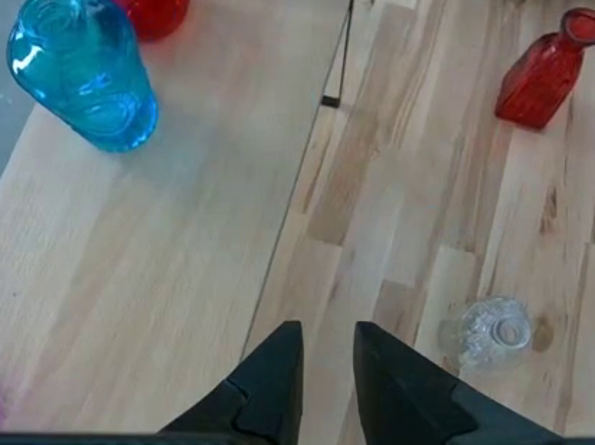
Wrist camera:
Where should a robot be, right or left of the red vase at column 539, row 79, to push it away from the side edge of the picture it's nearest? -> right
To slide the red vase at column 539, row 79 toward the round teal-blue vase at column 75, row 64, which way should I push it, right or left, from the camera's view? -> left
